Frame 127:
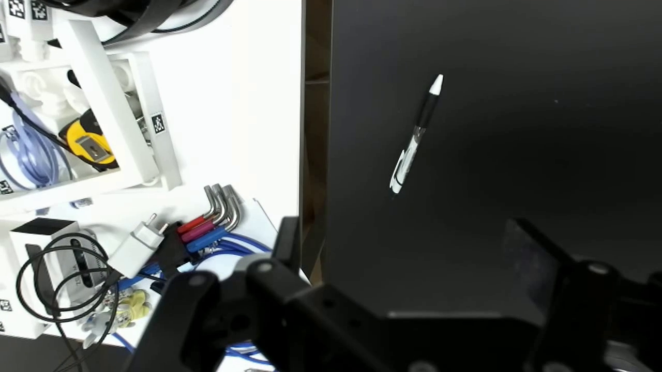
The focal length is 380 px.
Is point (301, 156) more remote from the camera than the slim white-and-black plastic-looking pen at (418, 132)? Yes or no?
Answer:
Yes
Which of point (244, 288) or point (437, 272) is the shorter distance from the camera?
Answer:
Point (244, 288)
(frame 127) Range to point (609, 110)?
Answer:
36.1cm
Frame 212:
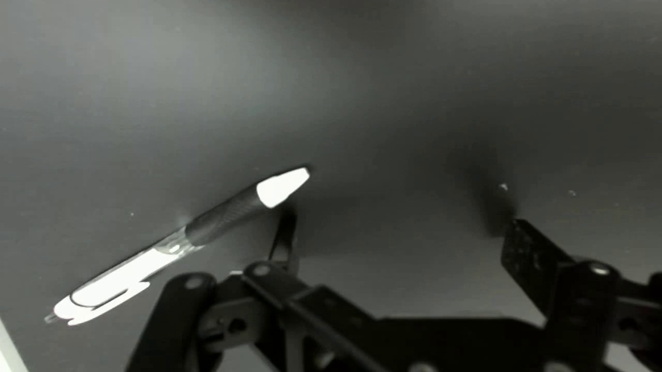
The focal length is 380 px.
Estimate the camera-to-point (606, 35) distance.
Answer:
12.4cm
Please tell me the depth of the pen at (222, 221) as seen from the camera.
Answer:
15.3cm
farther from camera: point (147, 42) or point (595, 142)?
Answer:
Point (595, 142)
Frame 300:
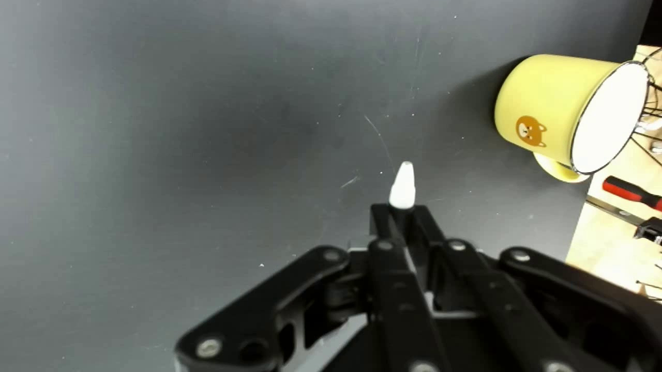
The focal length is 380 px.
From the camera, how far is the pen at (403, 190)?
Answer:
15.9cm
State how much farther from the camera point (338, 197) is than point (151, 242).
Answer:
6.2cm
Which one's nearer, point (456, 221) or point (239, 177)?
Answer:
Point (239, 177)
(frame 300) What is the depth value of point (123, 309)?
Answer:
26.9cm
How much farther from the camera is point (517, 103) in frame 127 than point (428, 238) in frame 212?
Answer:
20.9cm
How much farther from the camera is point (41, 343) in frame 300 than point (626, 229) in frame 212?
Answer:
8.7cm
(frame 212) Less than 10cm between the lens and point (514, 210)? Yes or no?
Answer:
No
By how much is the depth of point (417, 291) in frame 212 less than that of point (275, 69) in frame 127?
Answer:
24.2cm
